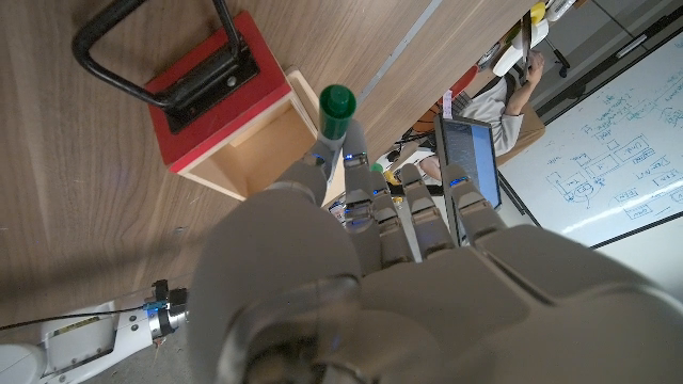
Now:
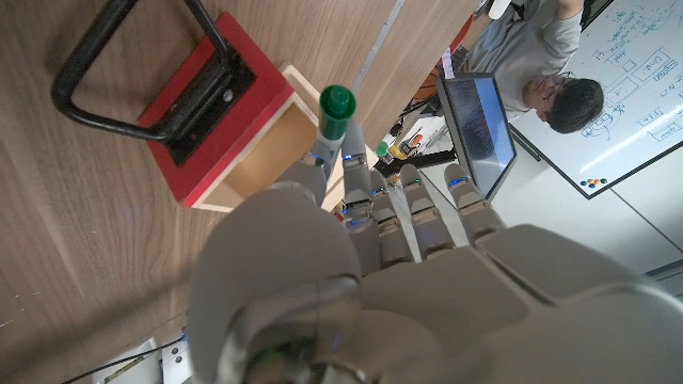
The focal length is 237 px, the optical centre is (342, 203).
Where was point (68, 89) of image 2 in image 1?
[89, 41]
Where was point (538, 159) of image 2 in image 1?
[522, 212]
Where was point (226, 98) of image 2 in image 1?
[229, 83]
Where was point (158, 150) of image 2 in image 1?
[157, 116]
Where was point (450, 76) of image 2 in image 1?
[448, 116]
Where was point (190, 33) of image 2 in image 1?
[209, 21]
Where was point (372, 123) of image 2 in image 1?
[371, 140]
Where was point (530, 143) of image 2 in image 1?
[517, 195]
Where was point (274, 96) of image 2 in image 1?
[273, 90]
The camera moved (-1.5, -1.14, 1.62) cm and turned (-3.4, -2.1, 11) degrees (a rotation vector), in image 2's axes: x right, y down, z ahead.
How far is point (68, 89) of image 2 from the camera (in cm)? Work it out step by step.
In image 1: (89, 41)
Lens distortion: small, but non-square pixels can throw off triangulation
Estimated depth ≈ 12.9 cm
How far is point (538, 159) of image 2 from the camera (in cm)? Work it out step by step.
In image 1: (522, 212)
Lens distortion: small
Corrected for the turn = (522, 212) rotated by (3.4, 2.1, -11) degrees = (534, 162)
Shift in x = 534 − 538 = -4 px, too small to triangulate
Estimated depth ≈ 166.0 cm
